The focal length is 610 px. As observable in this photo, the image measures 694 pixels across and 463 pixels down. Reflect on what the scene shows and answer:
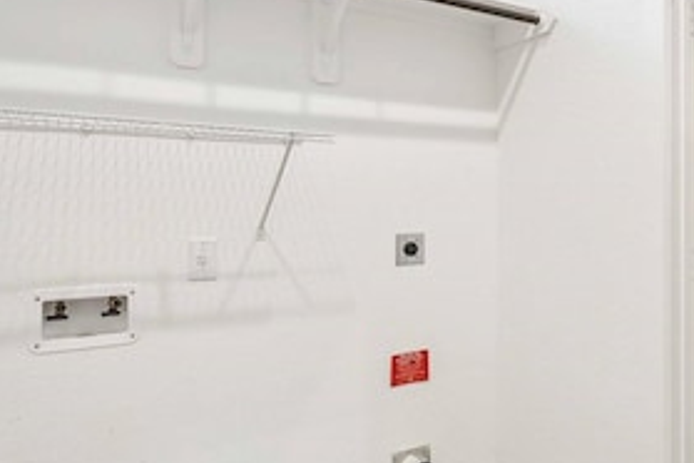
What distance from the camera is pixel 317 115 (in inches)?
81.7

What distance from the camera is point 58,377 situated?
187cm

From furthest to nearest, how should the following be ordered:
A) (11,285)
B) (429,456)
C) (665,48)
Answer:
(429,456) > (11,285) > (665,48)

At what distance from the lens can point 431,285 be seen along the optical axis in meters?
2.25

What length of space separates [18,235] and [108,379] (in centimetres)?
44

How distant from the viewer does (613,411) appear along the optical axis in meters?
1.77

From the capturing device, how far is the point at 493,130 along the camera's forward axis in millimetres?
2312

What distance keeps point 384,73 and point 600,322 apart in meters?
1.13

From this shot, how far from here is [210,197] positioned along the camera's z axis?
1967mm

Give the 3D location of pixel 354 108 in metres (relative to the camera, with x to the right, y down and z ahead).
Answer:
(0.05, -0.42, 2.11)

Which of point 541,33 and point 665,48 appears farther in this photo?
point 541,33

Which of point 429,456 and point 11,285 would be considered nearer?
point 11,285

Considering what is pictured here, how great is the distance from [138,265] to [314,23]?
90 centimetres

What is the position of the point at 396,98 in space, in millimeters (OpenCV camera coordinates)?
(199, -473, 2164)

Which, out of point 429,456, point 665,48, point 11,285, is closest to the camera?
point 665,48

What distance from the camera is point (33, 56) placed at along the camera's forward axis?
183 centimetres

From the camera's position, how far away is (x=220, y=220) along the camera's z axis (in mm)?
1980

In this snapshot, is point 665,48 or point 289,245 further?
point 289,245

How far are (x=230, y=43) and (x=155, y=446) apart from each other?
119 centimetres

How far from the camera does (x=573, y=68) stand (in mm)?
1901

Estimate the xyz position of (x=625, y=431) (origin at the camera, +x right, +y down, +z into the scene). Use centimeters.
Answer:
(86, 62, 172)

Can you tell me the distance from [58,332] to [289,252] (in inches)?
24.4

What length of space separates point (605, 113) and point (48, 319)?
1.65m
